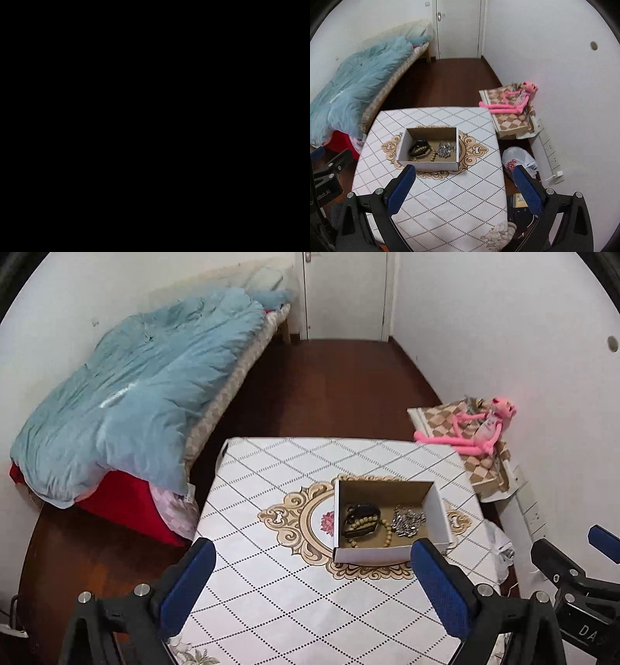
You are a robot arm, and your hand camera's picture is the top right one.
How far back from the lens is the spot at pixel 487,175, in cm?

approximately 35.3cm

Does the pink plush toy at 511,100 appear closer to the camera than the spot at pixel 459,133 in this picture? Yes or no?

no

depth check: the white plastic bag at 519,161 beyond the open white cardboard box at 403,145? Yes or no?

yes

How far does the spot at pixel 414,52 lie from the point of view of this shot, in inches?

approximately 45.8in

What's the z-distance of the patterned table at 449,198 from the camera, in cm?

approximately 30.7cm

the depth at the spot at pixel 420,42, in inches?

approximately 53.1in

